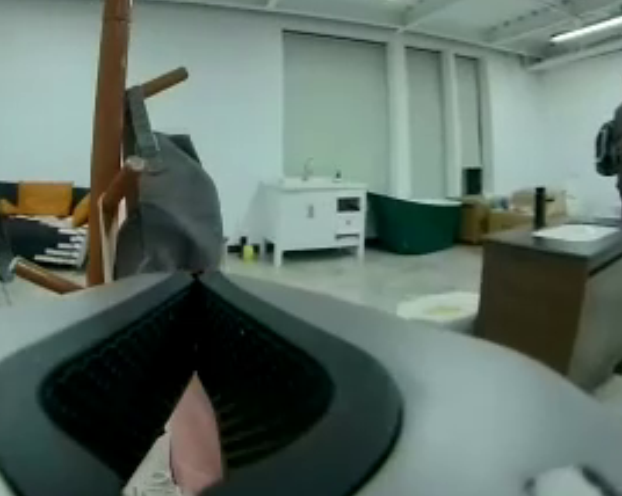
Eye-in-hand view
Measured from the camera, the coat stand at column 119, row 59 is 0.29 meters away.
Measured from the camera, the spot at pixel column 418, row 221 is 4.02 meters away.
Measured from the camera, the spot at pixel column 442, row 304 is 2.18 meters away.
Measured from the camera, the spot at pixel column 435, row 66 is 4.50 meters away.
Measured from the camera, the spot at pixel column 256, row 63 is 3.33 meters away.
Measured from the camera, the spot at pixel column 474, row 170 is 5.05 meters away.
